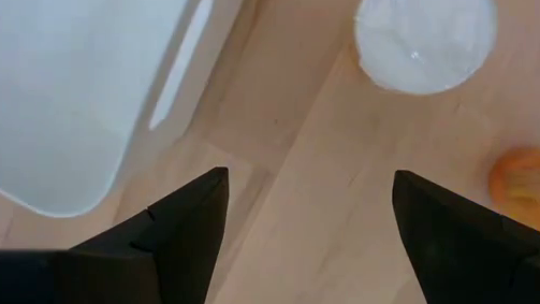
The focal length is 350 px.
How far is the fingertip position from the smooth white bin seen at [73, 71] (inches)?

6.3 inches

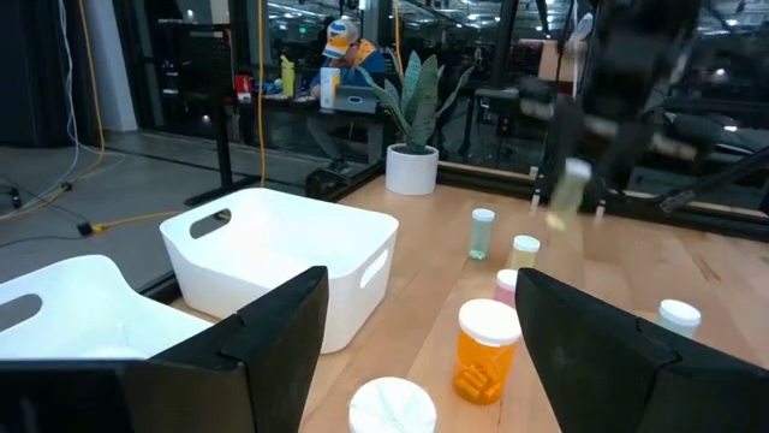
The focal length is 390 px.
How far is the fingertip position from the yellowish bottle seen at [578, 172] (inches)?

11.7 inches

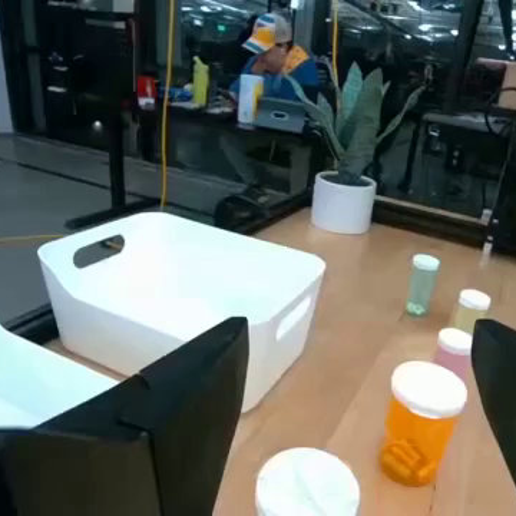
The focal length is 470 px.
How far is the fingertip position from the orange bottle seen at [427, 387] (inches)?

7.0 inches

